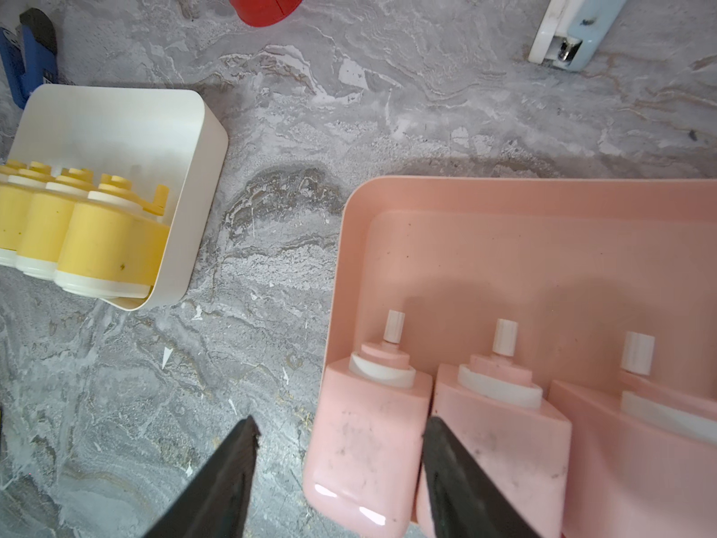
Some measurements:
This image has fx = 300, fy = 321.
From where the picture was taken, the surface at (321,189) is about 25.4 centimeters away.
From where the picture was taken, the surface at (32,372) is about 31.4 centimeters away.
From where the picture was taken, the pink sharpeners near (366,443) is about 13.9 centimeters away.
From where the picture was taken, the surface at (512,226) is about 21.1 centimeters away.
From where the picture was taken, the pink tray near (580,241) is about 20.0 centimeters away.
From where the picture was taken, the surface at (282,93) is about 27.8 centimeters away.
